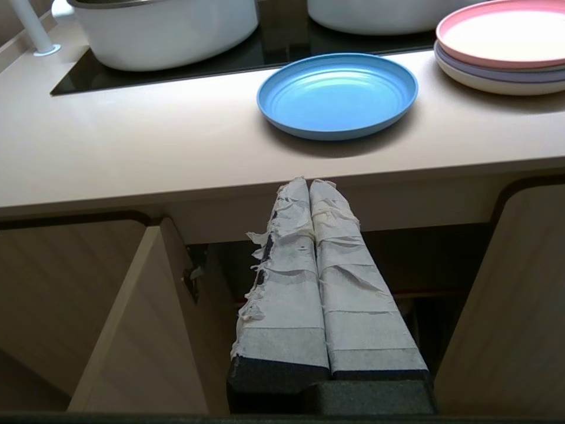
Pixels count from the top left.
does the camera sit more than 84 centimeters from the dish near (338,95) No
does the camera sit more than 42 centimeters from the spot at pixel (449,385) Yes
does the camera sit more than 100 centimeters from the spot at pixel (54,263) No
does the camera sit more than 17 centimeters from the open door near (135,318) Yes
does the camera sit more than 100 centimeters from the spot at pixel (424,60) No
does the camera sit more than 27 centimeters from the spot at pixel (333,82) Yes
